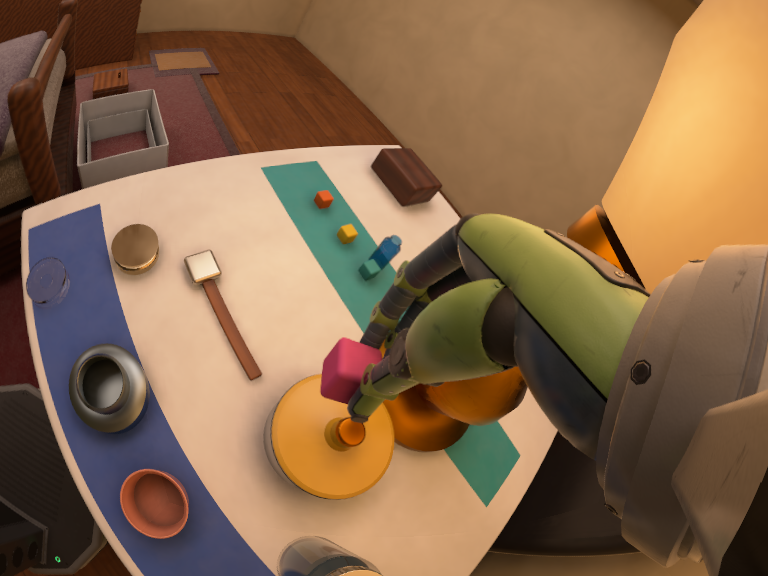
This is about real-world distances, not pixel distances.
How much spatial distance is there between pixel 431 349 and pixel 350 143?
2643 mm

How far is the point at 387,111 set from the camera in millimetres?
2825

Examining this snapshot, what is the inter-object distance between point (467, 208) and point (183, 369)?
8.543ft

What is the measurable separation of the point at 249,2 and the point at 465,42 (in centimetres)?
265.9

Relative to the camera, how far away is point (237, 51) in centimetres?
244.9

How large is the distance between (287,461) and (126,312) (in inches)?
12.70

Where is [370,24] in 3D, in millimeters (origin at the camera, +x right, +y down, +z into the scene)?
(-141, -2760, 2519)

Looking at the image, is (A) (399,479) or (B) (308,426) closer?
(B) (308,426)

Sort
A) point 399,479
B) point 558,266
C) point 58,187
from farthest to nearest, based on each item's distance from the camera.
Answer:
point 58,187
point 399,479
point 558,266

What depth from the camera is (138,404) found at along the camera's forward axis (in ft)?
0.977

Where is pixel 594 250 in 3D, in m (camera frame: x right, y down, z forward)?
(0.189, -0.034, 0.241)

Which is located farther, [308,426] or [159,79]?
[159,79]

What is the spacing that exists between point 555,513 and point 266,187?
975mm

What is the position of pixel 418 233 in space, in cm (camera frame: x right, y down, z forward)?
(8.8, -13.9, 79.8)

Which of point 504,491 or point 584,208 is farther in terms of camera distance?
point 584,208

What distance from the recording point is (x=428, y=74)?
2.380 meters

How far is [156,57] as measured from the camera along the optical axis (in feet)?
5.877

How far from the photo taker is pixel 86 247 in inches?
14.19

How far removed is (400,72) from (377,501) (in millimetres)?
3214

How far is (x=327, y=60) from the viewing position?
10.105ft

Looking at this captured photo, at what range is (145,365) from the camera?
0.350m

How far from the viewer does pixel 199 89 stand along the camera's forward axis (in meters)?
1.848

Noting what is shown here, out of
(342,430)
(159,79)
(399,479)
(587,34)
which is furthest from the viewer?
(159,79)
